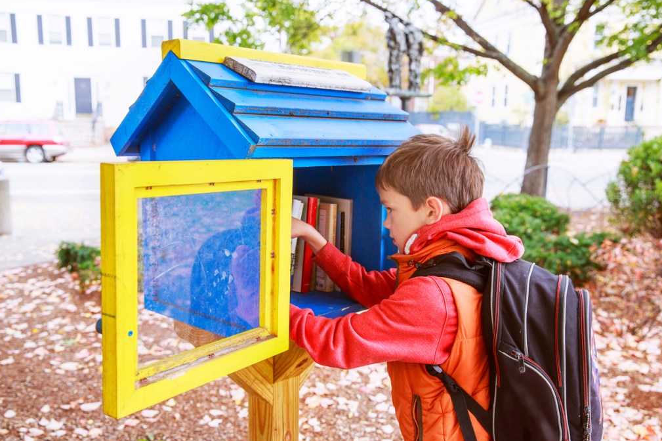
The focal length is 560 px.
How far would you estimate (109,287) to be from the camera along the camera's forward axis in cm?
108

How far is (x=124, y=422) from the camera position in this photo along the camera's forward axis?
3.22 meters

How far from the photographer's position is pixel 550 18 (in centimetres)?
600

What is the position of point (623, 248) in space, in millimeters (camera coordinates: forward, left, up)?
(5126, -2684, -256)

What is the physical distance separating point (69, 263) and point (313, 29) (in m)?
3.52

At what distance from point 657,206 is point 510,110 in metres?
26.0

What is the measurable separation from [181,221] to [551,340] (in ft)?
3.12

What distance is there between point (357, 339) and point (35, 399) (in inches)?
115

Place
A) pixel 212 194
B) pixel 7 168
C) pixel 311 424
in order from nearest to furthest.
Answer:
pixel 212 194 → pixel 311 424 → pixel 7 168

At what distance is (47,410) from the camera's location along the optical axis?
3.32 meters

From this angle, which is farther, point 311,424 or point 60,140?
point 60,140

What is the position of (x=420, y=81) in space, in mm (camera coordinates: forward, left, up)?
(5715, -912, 1425)

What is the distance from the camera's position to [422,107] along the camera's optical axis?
3755cm

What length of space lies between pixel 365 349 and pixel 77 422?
253cm

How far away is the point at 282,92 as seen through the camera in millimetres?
1715

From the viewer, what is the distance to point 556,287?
4.56 feet

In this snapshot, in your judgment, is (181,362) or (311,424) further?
(311,424)

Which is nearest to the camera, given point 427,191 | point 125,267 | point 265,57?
point 125,267

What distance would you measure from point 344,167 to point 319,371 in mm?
2222

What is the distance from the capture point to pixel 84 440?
3012 mm

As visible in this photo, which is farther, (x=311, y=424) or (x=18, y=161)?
(x=18, y=161)

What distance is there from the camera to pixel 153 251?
58.8 inches

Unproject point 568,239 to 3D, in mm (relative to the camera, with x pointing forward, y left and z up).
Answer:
(5458, -2319, -182)
